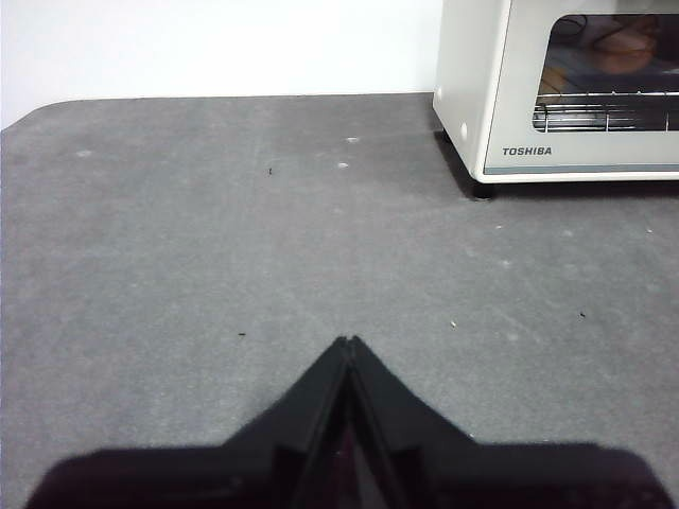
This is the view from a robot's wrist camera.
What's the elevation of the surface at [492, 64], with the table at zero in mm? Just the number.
121
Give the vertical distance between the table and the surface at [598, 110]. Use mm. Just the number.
86
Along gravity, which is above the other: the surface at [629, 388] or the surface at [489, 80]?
surface at [489, 80]
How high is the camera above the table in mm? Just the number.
208
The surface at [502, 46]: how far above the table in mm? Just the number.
134
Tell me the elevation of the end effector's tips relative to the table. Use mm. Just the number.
114
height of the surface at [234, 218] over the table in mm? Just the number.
0
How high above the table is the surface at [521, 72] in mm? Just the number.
116
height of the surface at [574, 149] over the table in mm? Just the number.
54
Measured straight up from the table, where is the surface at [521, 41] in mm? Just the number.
138
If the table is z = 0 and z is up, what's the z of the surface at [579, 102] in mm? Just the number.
93
